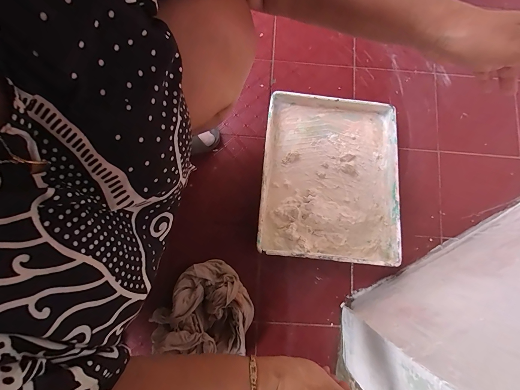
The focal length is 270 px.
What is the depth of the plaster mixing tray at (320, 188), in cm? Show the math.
Edge pixels: (329, 96), (329, 260)
Physical size ≈ 35.6 cm
Size in the image = 260 - 96 = 164 px
Depth = focal length * physical size / size in the image = 270 * 35.6 / 164 = 58.6 cm
